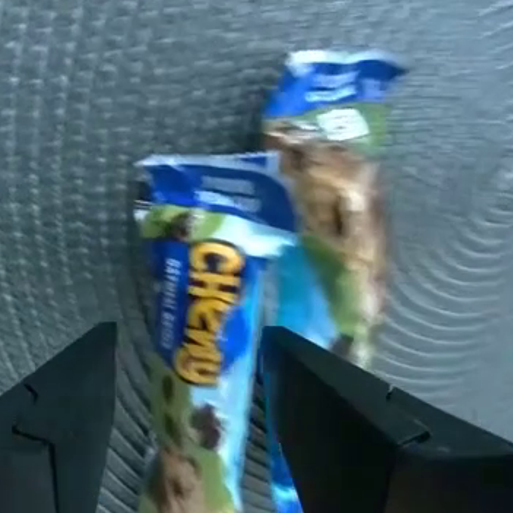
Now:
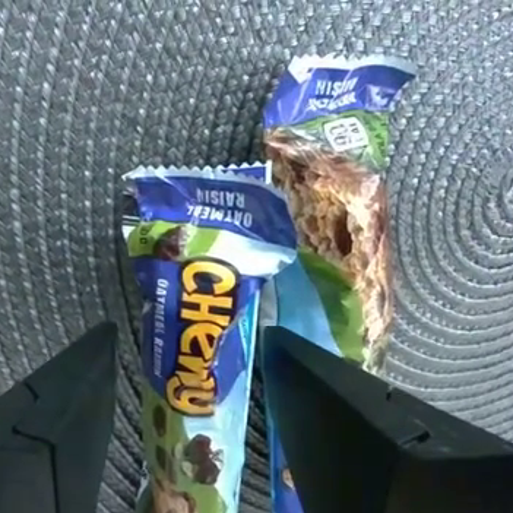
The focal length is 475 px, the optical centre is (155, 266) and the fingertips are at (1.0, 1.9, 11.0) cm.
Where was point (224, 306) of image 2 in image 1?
[230, 284]
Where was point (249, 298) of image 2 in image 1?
[253, 278]
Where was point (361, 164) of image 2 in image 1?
[358, 153]
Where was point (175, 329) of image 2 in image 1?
[184, 304]
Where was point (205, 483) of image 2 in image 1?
[210, 448]
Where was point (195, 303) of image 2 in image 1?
[203, 281]
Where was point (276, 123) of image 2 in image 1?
[278, 114]
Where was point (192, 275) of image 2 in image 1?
[200, 255]
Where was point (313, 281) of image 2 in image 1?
[313, 262]
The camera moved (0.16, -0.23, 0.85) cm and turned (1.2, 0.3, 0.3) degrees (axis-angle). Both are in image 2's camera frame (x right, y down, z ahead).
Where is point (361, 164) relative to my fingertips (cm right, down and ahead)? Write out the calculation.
Match in image 1: (358, 153)
Lens distortion: small
Without the rotation = (358, 153) rotated by (-1.2, -0.3, -0.3) degrees = (354, 163)
Parallax in x = 354 - 361 = -7 px, too small to triangulate
Depth ≈ 11.0 cm
Right of the camera = (x - centre x) · depth / focal length = (361 - 155) · 11.0 / 475 = 4.8 cm
Down from the camera = (y - centre y) · depth / focal length = (164 - 266) · 11.0 / 475 = -2.4 cm
Offset = (right, down, depth) - fingertips = (4.8, -2.4, 11.0) - (1.0, 1.9, 11.0) = (3.8, -4.3, 0.0) cm
Between the fingers? no
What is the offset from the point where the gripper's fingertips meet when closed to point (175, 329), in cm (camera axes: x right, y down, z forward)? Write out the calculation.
Match in image 1: (184, 304)
Lens distortion: small
Without the rotation = (184, 304) rotated by (-1.2, -0.3, -0.3) degrees = (182, 314)
Parallax in y = 314 - 329 = -15 px
Pixels from centre = 314 - 266 = 48 px
Depth = (focal length · move down - pixels from centre · move ahead) / parallax = (475 · (-0.23) - 48 · 0.85) / (-15) = (-109.25 - 40.8) / (-15) = -150.05 / (-15) = 10.0 cm
Right of the camera = (x - centre x) · depth / focal length = (175 - 155) · 10.0 / 475 = 0.4 cm
Down from the camera = (y - centre y) · depth / focal length = (329 - 266) · 10.0 / 475 = 1.3 cm
Offset = (right, down, depth) - fingertips = (0.4, 1.3, 10.0) - (1.0, 1.9, 11.0) = (-0.6, -0.6, -1.0) cm
Between the fingers? yes
